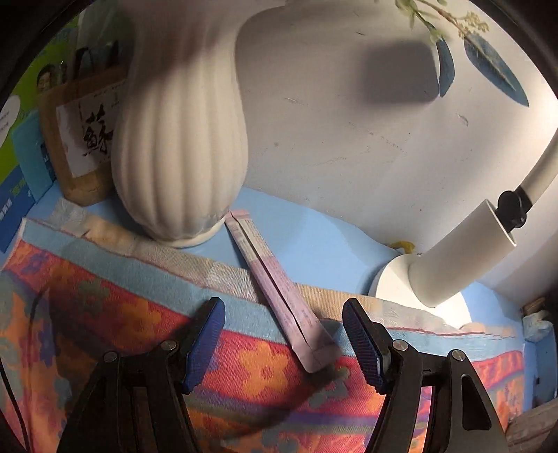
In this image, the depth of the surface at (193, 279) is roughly five inches.
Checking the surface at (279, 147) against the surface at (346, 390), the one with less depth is the surface at (346, 390).
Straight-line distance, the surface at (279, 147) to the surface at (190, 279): five inches.
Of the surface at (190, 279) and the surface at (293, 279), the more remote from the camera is the surface at (293, 279).
